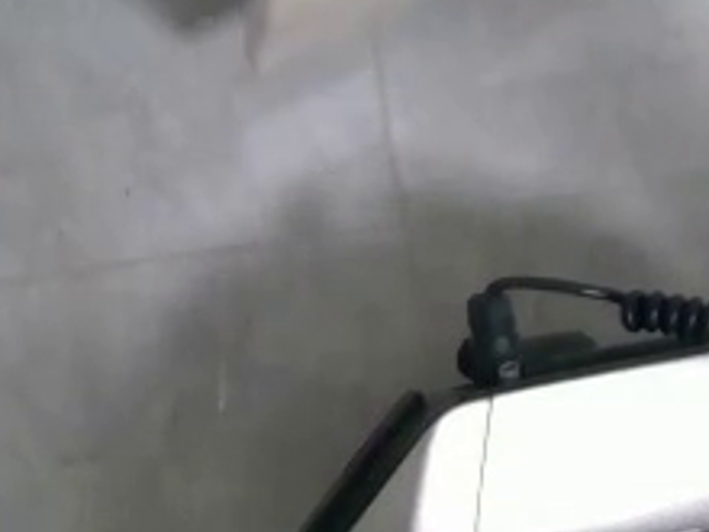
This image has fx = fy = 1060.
<question>Depth to the floor at (x=40, y=114), please.</question>
<answer>Approx. 73.8 centimetres.</answer>
<question>which is nearer, the spot at pixel (x=59, y=453) or the spot at pixel (x=414, y=475)</question>
<answer>The spot at pixel (x=414, y=475).</answer>
<question>the depth at the spot at pixel (x=8, y=320)?</question>
<answer>Approx. 73.7 centimetres.</answer>
<question>Give me the direct distance from the floor at (x=40, y=114) to the spot at pixel (x=159, y=224).</question>
<answer>Approx. 11.6 centimetres.</answer>
<question>Checking: how far is the spot at pixel (x=378, y=278) from the spot at pixel (x=414, y=475)?</question>
<answer>Approx. 25.8 centimetres.</answer>
<question>Check whether the distance from the camera to the spot at pixel (x=378, y=72) exceeds 100 centimetres. Return a boolean.</question>
<answer>False</answer>
